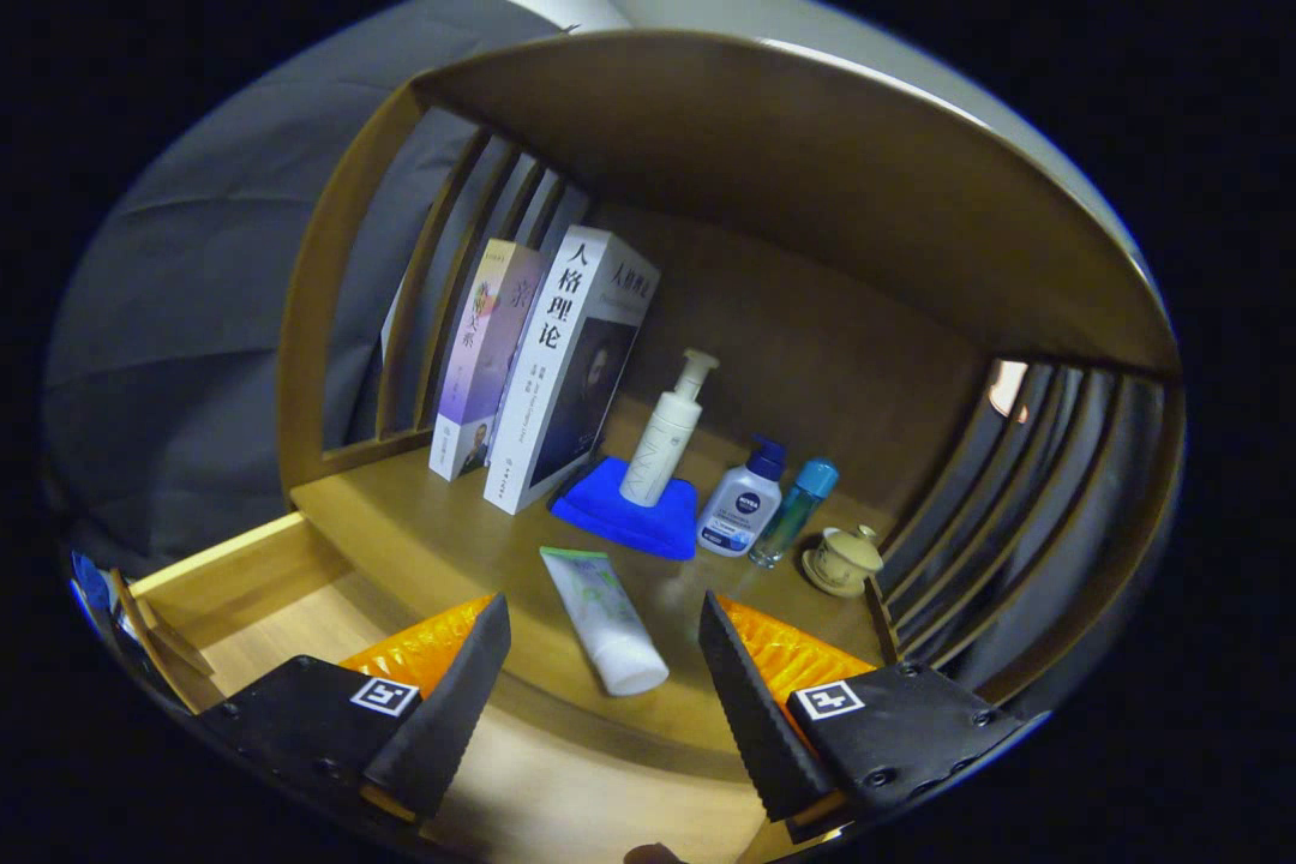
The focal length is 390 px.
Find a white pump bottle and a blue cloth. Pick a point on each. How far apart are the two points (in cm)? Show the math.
White pump bottle: pixel (669, 430), depth: about 35.6 cm
Blue cloth: pixel (652, 529), depth: about 33.7 cm
Gap across the image: about 10.2 cm
Depth gap = 35.6 - 33.7 = 1.9 cm
Distance = sqrt(gap across the image^2 + depth gap^2) = sqrt(10.2^2 + 1.9^2) = 10.4 cm
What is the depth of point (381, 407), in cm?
30.7
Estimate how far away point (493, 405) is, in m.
0.343
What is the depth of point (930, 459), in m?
0.354
